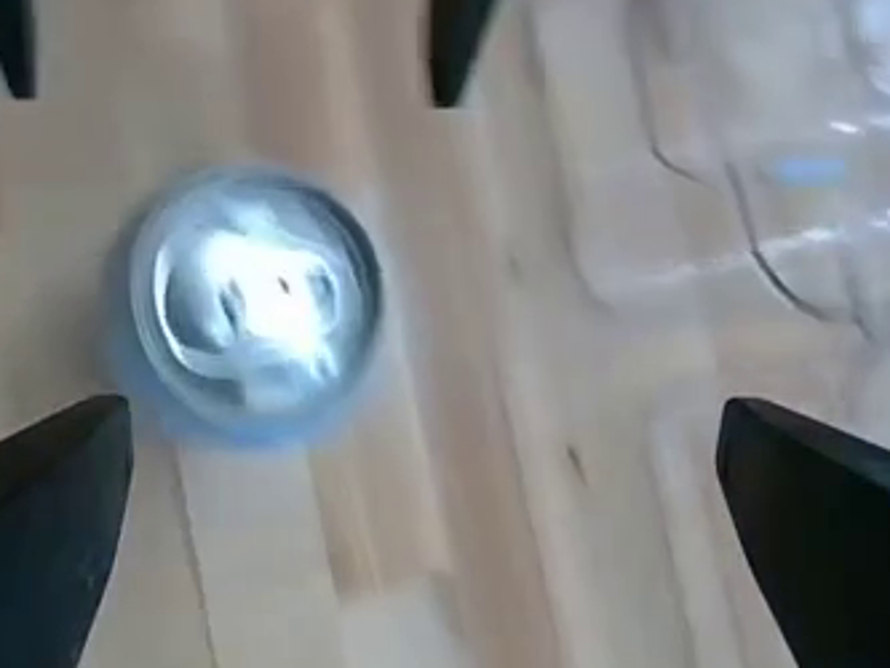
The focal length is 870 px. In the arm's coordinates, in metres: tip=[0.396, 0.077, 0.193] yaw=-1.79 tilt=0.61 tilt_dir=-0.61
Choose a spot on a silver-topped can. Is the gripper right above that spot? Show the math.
Silver-topped can: at (244, 287)
Where the gripper would land: (232, 457)
Error right in the image ≈ -0.015 m
Error up in the image ≈ 0.032 m
Image right, in the arm's axes = (cos(yaw), sin(yaw)) = (cos(-1.79), sin(-1.79)) = (-0.217, -0.976)
Image up, in the arm's axes = (-sin(yaw), cos(yaw)) = (0.976, -0.217)
Move = error right · image right + error up · image up = -0.015 · (-0.217, -0.976) + 0.032 · (0.976, -0.217) = (0.034, 0.008) m
Goal = tip + move = (0.396, 0.077) + (0.034, 0.008) = (0.430, 0.085) m
Length of the move = √(0.034² + 0.008²) = 0.035 m
Lined up (within 0.02 m)? 0.035 ≥ 0.02, so no
